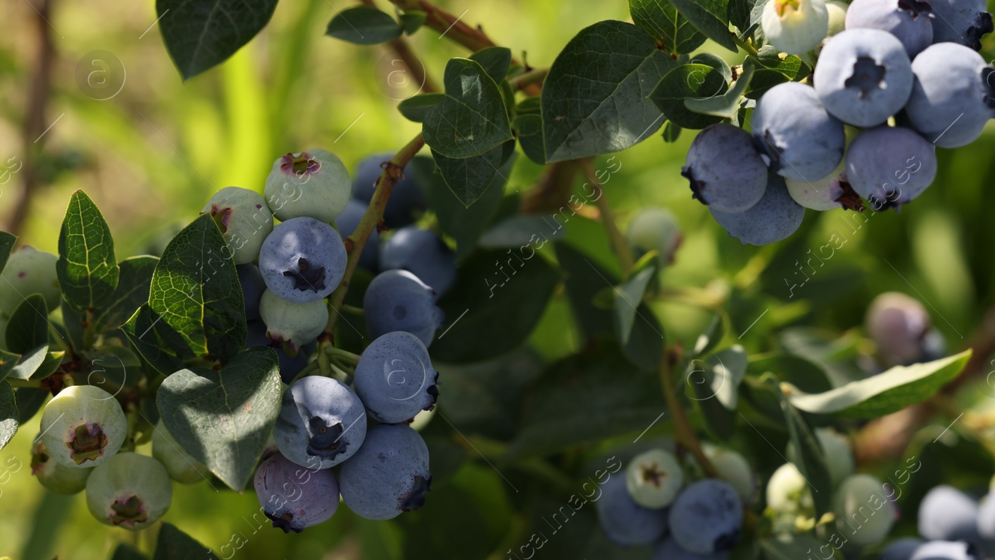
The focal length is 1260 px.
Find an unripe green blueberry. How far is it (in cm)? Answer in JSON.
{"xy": [82, 426], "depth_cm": 18.8}
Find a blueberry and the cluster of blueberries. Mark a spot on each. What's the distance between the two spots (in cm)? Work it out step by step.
Blueberry: pixel (953, 94), depth ≈ 17.3 cm
Cluster of blueberries: pixel (859, 79), depth ≈ 17.3 cm
Offset in the image plane ≈ 1.3 cm
Depth offset = 17.3 - 17.3 = 0.0 cm
Straight-line distance = √(offset in the image plane² + depth offset²) = √(1.3² + 0.0²) = 1.3 cm
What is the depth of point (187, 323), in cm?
18.9
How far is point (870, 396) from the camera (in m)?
0.214
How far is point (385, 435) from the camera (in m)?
0.188
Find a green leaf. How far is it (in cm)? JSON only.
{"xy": [885, 389], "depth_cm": 21.1}
